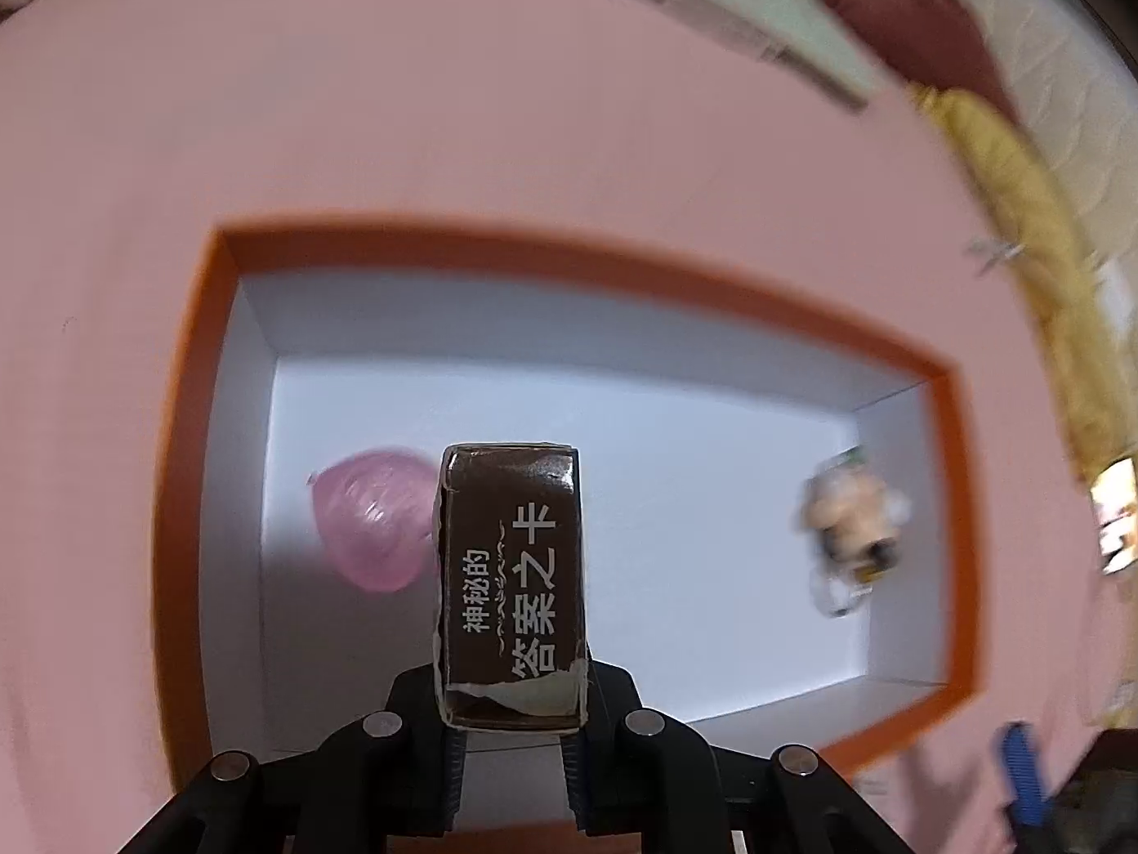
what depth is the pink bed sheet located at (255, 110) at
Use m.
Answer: 0.144 m
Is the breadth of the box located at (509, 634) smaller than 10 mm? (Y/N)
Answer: N
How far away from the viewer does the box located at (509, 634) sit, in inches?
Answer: 2.8 in
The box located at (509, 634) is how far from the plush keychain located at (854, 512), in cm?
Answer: 15.4 cm
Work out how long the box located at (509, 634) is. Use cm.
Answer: 4.3 cm
